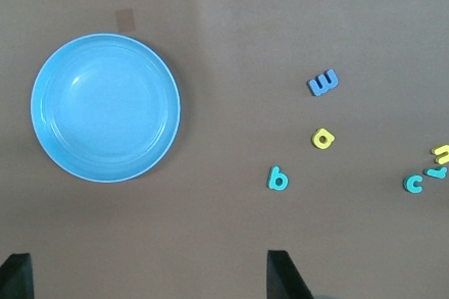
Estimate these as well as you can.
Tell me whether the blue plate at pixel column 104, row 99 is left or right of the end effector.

Confirmed: left.

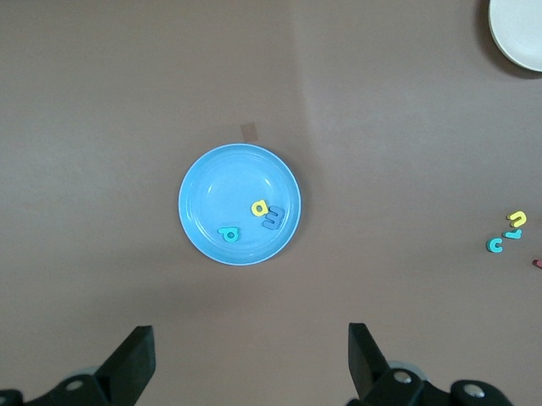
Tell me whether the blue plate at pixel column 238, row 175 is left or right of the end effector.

Confirmed: left.

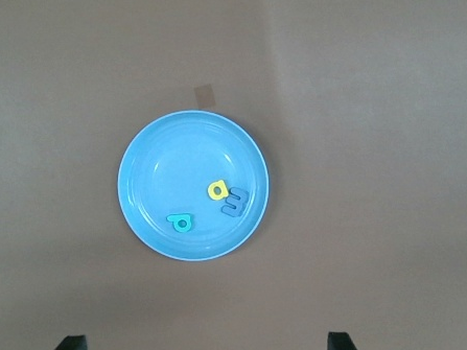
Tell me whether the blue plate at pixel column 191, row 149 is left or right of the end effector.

Confirmed: left.

